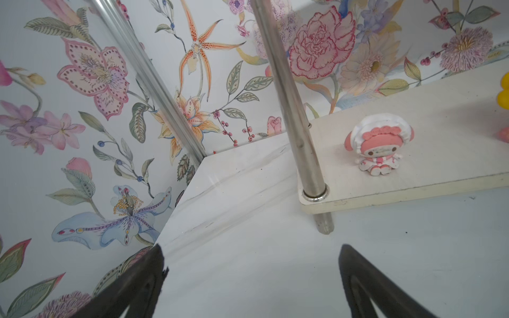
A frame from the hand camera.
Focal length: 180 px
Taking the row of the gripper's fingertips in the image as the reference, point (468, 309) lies below it.
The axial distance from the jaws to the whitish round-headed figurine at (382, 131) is 9.7 centimeters.
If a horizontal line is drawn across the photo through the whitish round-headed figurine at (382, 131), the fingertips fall below it.
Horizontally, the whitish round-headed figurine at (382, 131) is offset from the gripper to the right.
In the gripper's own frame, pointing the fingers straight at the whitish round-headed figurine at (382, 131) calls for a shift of 12.3 centimeters right and 3.0 centimeters up.
